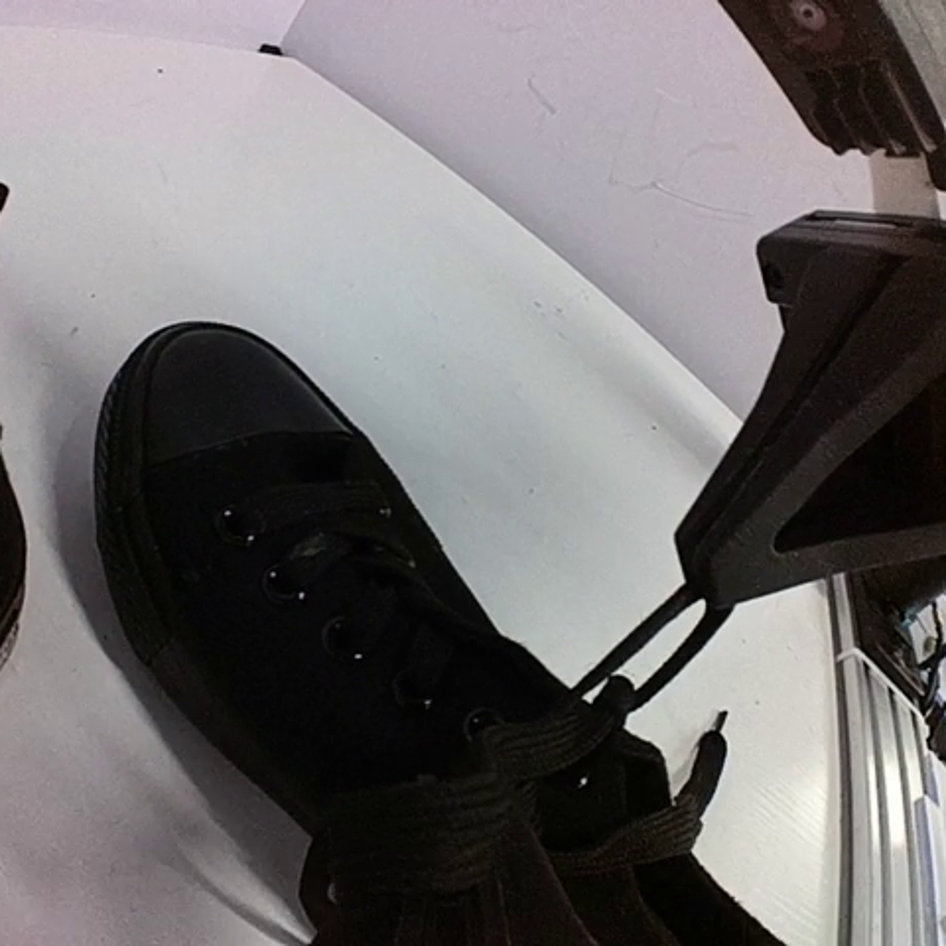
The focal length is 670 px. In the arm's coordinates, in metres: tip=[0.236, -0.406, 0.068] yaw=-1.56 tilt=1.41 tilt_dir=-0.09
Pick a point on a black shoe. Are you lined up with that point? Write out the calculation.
Black shoe: pixel (290, 600)
Where the gripper would land if it went straight down: (304, 890)
Error right in the picture ≈ -0.029 m
Error up in the picture ≈ 0.041 m
Picture right, in the arm's axes = (cos(yaw), sin(yaw)) = (cos(-1.56), sin(-1.56)) = (0.011, -1.000)
Picture up, in the arm's axes = (-sin(yaw), cos(yaw)) = (1.000, 0.011)
Move = error right * picture right + error up * picture up = -0.029 * (0.011, -1.000) + 0.041 * (1.000, 0.011) = (0.041, 0.029) m
Target = tip + move = (0.236, -0.406) + (0.041, 0.029) = (0.277, -0.377) m
Length of the move = sqrt(0.041^2 + 0.029^2) = 0.050 m
Lined up (within 0.02 m)? 0.050 >= 0.02, so no
